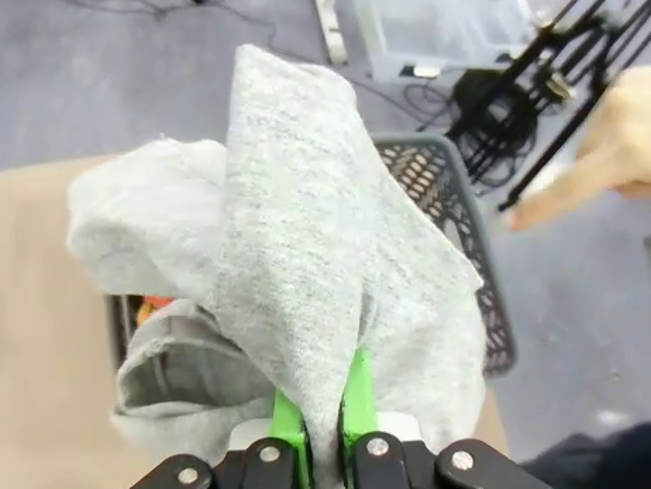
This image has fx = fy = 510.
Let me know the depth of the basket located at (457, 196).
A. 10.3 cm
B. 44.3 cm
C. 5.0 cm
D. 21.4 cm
B.
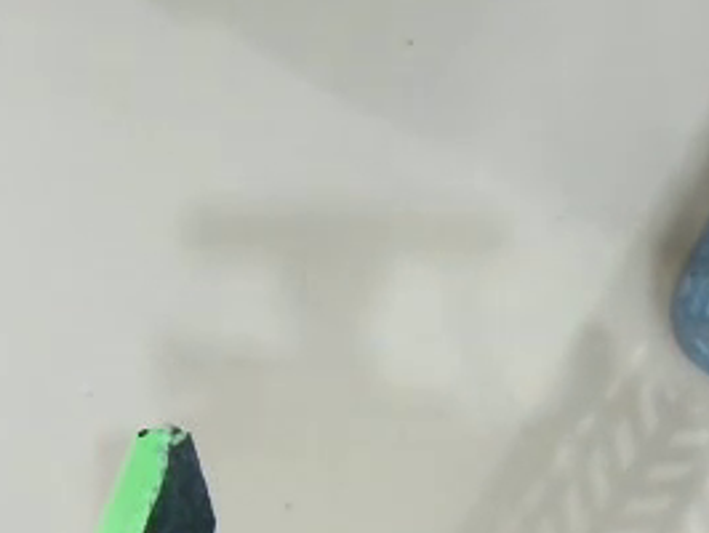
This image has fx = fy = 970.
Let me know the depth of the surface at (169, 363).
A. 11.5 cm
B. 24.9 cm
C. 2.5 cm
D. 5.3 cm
B.
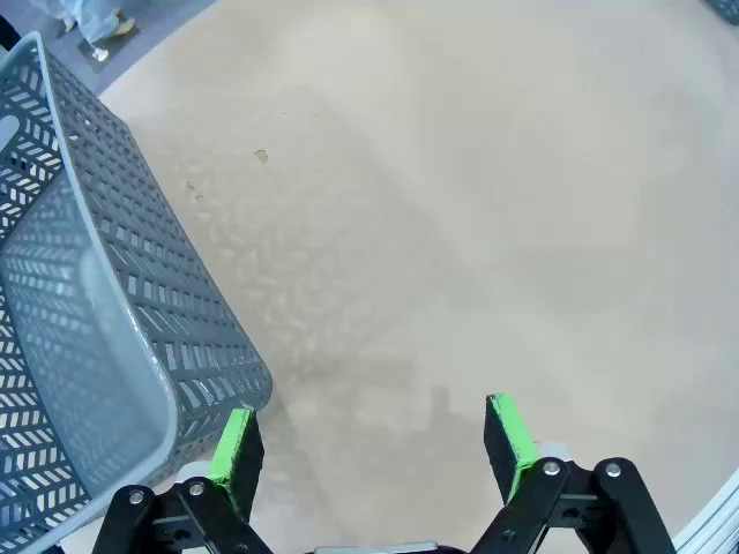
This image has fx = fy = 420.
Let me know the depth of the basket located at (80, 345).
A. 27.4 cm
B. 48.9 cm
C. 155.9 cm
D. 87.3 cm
A.
